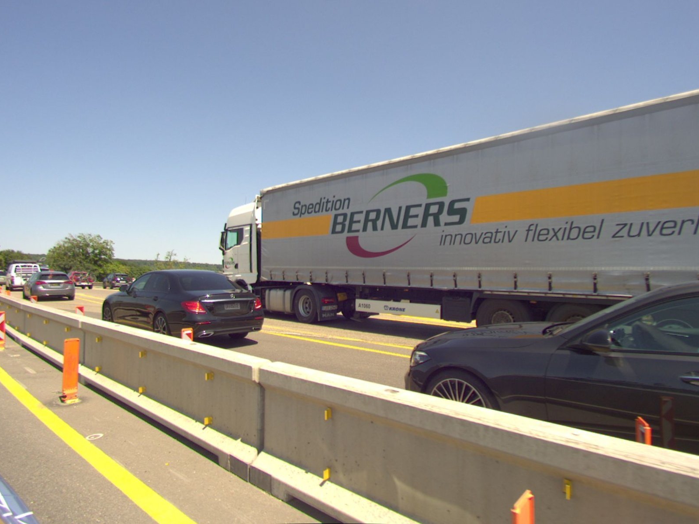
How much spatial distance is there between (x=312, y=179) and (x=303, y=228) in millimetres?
1346

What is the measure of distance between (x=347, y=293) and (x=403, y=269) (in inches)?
95.0

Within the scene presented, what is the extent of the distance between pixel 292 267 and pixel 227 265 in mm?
3853

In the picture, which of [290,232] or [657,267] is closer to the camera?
[657,267]

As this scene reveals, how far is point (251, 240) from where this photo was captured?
14.4m

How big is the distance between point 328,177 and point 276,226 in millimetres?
2590

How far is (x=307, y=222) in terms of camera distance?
12.1 meters

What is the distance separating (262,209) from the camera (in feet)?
46.1

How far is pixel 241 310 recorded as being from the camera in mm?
8248

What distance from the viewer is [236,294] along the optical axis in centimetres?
800

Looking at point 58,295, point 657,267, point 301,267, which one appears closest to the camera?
point 657,267

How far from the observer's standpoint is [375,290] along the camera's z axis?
10636 mm

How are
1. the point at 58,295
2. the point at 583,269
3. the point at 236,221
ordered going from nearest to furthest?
the point at 583,269, the point at 236,221, the point at 58,295

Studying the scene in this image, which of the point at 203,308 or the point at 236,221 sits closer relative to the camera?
the point at 203,308

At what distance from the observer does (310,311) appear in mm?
12158

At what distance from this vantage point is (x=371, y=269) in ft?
34.4

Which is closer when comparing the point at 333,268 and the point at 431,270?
the point at 431,270

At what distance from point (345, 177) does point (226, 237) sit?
5.80 meters

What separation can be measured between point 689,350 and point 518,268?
5.16 metres

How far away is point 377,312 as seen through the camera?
12.8 m

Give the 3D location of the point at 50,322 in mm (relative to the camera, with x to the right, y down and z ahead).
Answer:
(-4894, 964, 6948)

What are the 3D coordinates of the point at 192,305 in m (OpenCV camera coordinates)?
(-2.76, 0.74, 7.55)

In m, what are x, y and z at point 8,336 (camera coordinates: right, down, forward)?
(-7.73, 1.65, 9.61)
